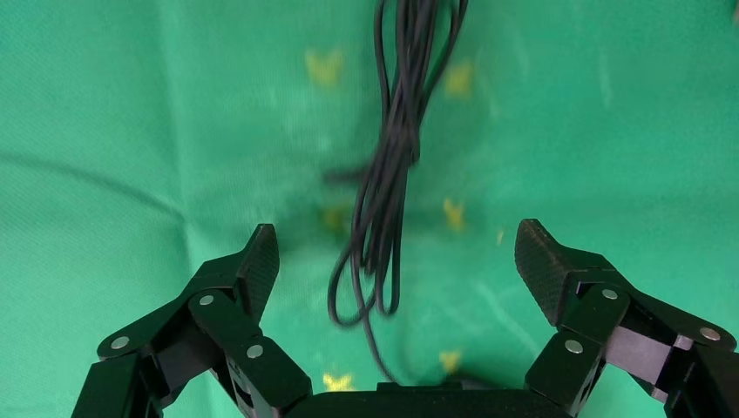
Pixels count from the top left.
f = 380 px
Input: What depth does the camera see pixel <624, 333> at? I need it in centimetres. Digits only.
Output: 9.8
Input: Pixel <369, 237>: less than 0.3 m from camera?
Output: Yep.
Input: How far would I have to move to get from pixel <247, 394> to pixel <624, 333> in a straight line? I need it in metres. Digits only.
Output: 0.094
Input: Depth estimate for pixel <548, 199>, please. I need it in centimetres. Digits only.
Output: 18.5
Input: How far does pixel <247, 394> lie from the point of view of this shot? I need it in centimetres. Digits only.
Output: 7.9
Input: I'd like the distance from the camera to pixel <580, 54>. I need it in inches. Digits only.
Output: 6.7
